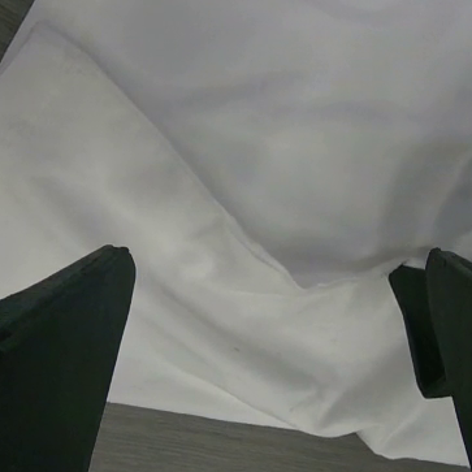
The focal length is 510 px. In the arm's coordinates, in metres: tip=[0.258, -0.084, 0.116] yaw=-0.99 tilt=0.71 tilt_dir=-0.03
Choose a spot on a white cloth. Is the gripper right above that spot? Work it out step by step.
White cloth: at (388, 72)
Going straight down, the gripper lands at: (186, 178)
Offset right in the picture ≈ 0.111 m
Offset up in the picture ≈ 0.043 m
Picture right, in the arm's axes = (cos(yaw), sin(yaw)) = (cos(-0.99), sin(-0.99)) = (0.549, -0.836)
Picture up, in the arm's axes = (-sin(yaw), cos(yaw)) = (0.836, 0.549)
Move = offset right × picture right + offset up × picture up = 0.111 × (0.549, -0.836) + 0.043 × (0.836, 0.549) = (0.097, -0.069) m
Target = tip + move = (0.258, -0.084) + (0.097, -0.069) = (0.355, -0.153) m
Length of the move = √(0.097² + (-0.069)²) = 0.119 m
Lined up (within 0.02 m)? 0.119 ≥ 0.02, so no
